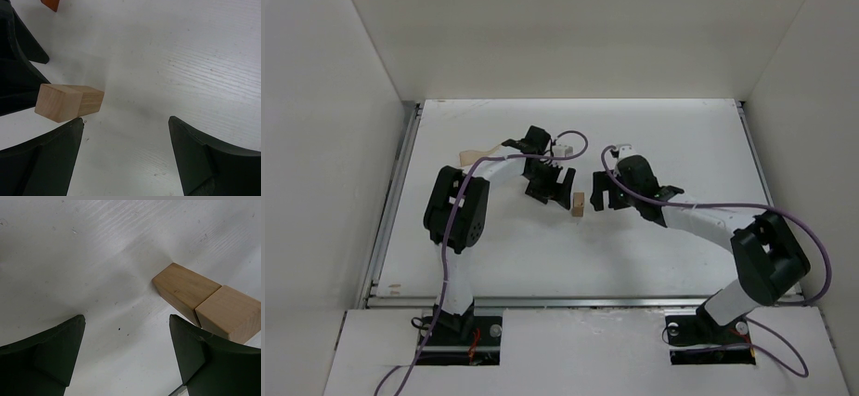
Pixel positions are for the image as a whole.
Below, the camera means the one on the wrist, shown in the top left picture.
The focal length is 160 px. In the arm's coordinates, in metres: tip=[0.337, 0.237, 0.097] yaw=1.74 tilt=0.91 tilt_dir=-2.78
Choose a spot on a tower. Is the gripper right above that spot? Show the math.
Tower: at (69, 102)
Going straight down, the gripper lands at: (140, 114)
Gap right in the image ≈ -0.054 m
Gap up in the image ≈ 0.017 m
Image right, in the arm's axes = (cos(yaw), sin(yaw)) = (cos(1.74), sin(1.74)) = (-0.168, 0.986)
Image up, in the arm's axes = (-sin(yaw), cos(yaw)) = (-0.986, -0.168)
Move = gap right × image right + gap up × image up = -0.054 × (-0.168, 0.986) + 0.017 × (-0.986, -0.168) = (-0.008, -0.056) m
New position = tip + move = (0.337, 0.237) + (-0.008, -0.056) = (0.329, 0.181) m
Length of the move = √((-0.008)² + (-0.056)²) = 0.057 m
Lined up (within 0.02 m)? 0.057 ≥ 0.02, so no
